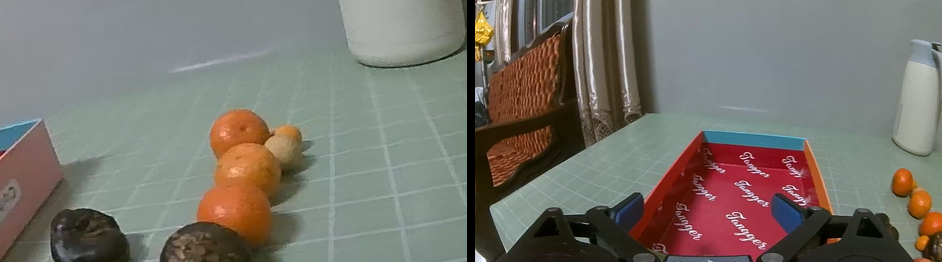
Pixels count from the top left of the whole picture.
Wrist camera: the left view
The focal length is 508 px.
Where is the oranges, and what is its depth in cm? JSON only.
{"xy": [234, 209], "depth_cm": 25.8}
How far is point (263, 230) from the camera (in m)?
0.263
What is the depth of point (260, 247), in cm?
27.7
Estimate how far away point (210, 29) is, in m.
0.657
